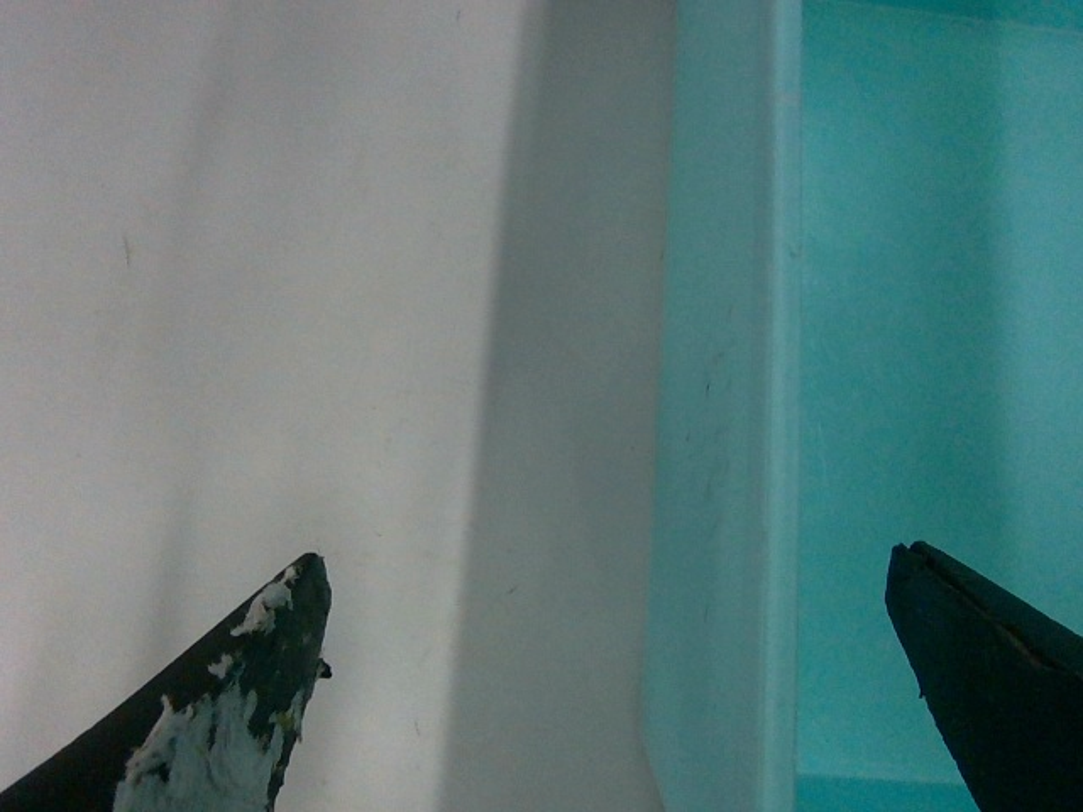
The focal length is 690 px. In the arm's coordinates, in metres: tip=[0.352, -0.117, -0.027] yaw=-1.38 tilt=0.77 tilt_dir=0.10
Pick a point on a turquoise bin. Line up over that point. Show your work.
Turquoise bin: pixel (874, 351)
Going straight down, the gripper lands at: (573, 581)
Error right in the image ~ 0.081 m
Error up in the image ~ 0.058 m
Image right, in the arm's axes = (cos(yaw), sin(yaw)) = (cos(-1.38), sin(-1.38)) = (0.190, -0.982)
Image up, in the arm's axes = (-sin(yaw), cos(yaw)) = (0.982, 0.190)
Move = error right * image right + error up * image up = 0.081 * (0.190, -0.982) + 0.058 * (0.982, 0.190) = (0.072, -0.069) m
Target = tip + move = (0.352, -0.117) + (0.072, -0.069) = (0.424, -0.186) m
Distance to move = sqrt(0.072**2 + (-0.069)**2) = 0.100 m
Lined up before the move (within 0.02 m)? 0.100 >= 0.02, so no
